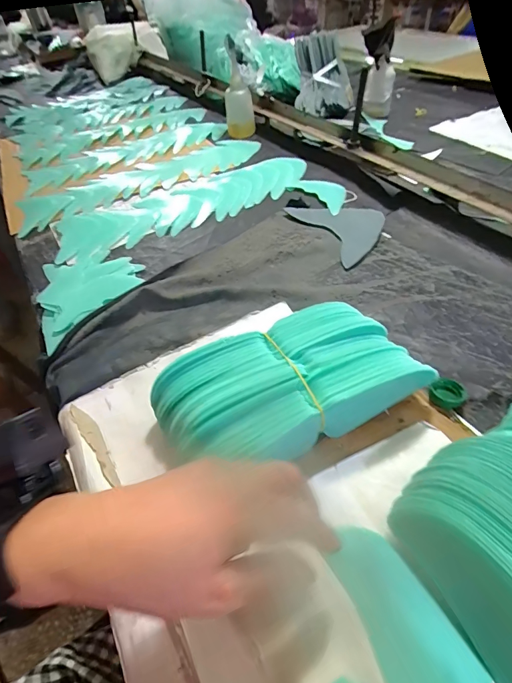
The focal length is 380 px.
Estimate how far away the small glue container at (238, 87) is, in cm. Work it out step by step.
Opposite edges: (228, 34), (240, 139)
Real size ≈ 24.3 cm
Size in the image = √((240 - 228)² + (139 - 34)²) = 106 px
Distance = focal length × real size / size in the image = 380 × 24.3 / 106 = 87.1 cm
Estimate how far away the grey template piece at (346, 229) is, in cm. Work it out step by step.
Opposite edges: (286, 214), (384, 215)
Real size ≈ 15.2 cm
Size in the image = √((384 - 286)² + (215 - 214)²) = 98 px
Distance = focal length × real size / size in the image = 380 × 15.2 / 98 = 58.9 cm
